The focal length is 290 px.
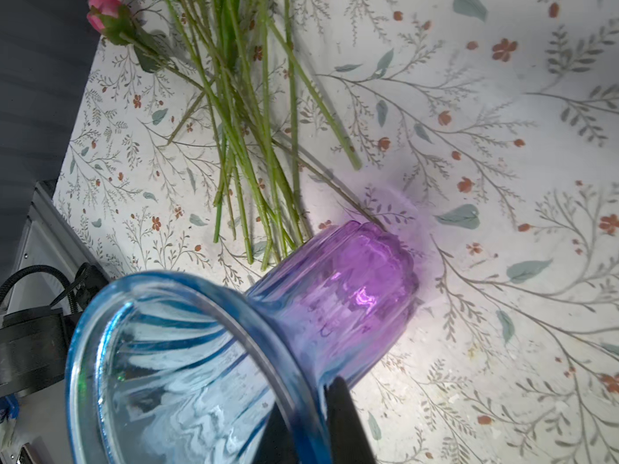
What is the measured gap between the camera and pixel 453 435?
0.257 m

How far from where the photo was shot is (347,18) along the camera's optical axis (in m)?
0.277

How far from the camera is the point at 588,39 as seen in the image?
20.2 cm

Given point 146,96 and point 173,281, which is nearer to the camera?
point 173,281

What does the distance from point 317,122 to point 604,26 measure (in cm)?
22.2

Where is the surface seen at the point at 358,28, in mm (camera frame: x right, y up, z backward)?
(46, 180, -272)

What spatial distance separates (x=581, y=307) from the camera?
0.213 metres

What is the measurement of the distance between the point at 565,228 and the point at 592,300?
0.051 meters

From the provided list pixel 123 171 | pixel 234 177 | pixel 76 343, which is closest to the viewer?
pixel 76 343

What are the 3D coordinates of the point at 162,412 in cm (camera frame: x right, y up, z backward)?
(-5.9, -6.8, -12.1)

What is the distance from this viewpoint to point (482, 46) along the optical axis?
23.0cm

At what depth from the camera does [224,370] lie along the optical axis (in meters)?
0.137

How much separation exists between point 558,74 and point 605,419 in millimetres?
236

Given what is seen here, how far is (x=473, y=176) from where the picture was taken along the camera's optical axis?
238 millimetres

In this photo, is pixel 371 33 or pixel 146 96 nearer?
pixel 371 33

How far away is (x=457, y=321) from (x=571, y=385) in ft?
0.278

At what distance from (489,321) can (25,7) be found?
26.72 inches

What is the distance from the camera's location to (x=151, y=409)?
119mm

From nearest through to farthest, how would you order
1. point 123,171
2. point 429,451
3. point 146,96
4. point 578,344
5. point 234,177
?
point 578,344 → point 429,451 → point 234,177 → point 146,96 → point 123,171

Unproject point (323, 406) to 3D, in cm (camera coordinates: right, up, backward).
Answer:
(0.3, -4.0, -7.4)

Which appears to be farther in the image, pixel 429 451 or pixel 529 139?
pixel 429 451

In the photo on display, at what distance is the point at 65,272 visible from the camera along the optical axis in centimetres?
52.1

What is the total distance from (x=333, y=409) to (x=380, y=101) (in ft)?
0.831
